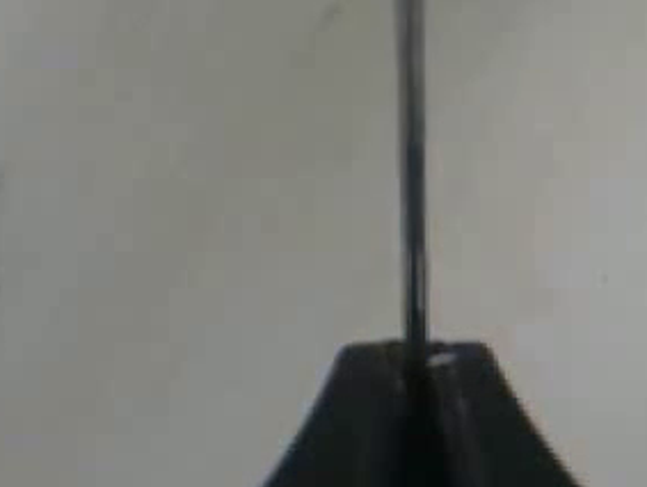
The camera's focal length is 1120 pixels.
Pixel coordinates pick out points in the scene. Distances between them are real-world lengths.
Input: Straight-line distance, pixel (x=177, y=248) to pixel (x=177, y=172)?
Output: Looks like 15 millimeters.
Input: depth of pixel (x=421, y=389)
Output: 105 millimeters or so.
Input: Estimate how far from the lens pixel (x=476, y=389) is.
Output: I'd say 104 millimeters.
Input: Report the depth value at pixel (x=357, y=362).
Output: 112 millimeters or so.
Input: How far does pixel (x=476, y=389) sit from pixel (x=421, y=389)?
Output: They're about 5 millimeters apart.
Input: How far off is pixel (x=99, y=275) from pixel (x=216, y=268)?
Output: roughly 23 millimeters
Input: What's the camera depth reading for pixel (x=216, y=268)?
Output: 232 millimeters or so.
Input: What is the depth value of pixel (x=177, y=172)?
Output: About 229 millimeters from the camera.
